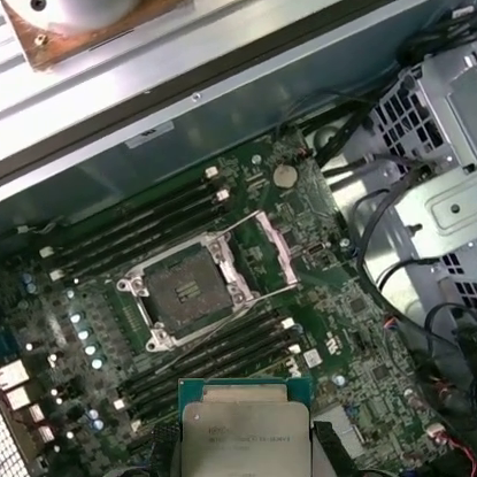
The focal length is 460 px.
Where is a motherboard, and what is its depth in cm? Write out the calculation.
Location: (215, 275)
Opposite edges: (36, 436), (362, 290)
Span in the image = √((362 − 36)² + (436 − 290)²) = 357 px
Physical span ≈ 28.9 cm
Distance = focal length × physical span / span in the image = 460 × 28.9 / 357 = 37.2 cm
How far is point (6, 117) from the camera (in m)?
0.405
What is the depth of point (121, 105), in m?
0.230
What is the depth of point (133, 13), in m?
0.398
